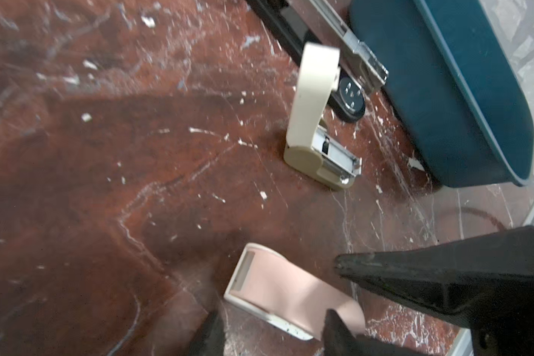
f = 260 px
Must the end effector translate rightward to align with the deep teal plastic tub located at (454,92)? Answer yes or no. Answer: yes
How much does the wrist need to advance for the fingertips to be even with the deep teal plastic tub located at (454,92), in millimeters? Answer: 157
